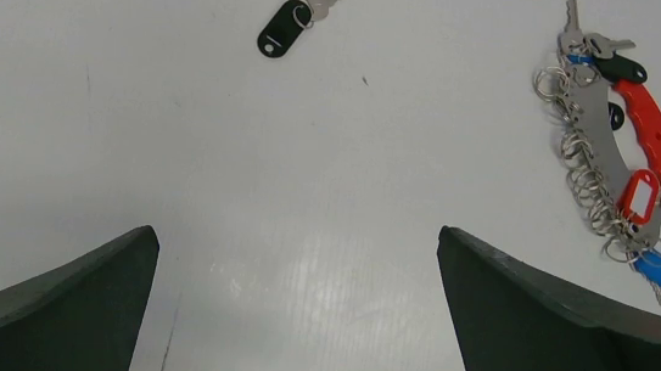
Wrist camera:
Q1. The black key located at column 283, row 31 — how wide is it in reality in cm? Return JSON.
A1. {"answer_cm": 2}

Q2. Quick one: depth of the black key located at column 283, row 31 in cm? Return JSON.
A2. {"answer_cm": 33}

